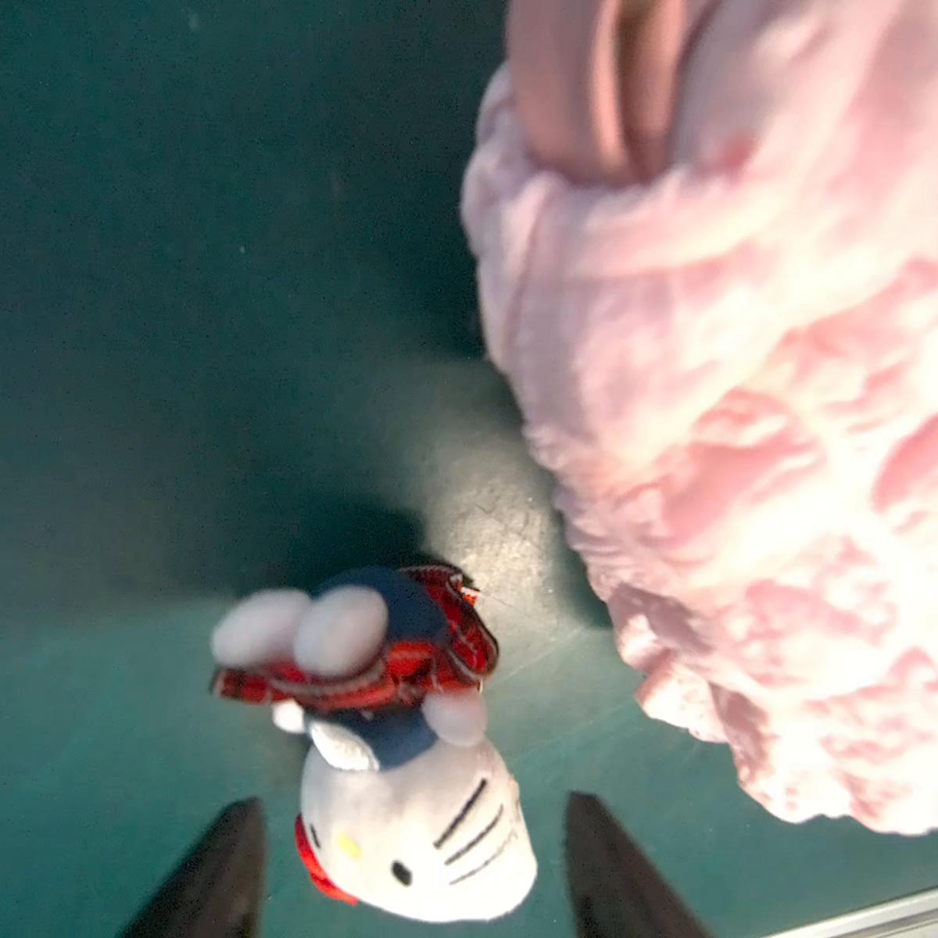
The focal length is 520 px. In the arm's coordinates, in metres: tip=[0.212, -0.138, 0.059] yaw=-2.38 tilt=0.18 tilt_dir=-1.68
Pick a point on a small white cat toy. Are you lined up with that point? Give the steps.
Small white cat toy: pixel (381, 748)
Where the gripper would land: (410, 752)
Offset right in the image ~ -0.006 m
Offset up in the image ~ 0.001 m
Image right, in the arm's axes = (cos(yaw), sin(yaw)) = (cos(-2.38), sin(-2.38)) = (-0.724, -0.690)
Image up, in the arm's axes = (-sin(yaw), cos(yaw)) = (0.690, -0.724)
Move = offset right * image right + offset up * image up = -0.006 * (-0.724, -0.690) + 0.001 * (0.690, -0.724) = (0.005, 0.003) m
Goal = tip + move = (0.212, -0.138) + (0.005, 0.003) = (0.217, -0.135) m
Length of the move = sqrt(0.005**2 + 0.003**2) = 0.006 m
Lined up (within 0.02 m)? 0.006 < 0.02, so yes
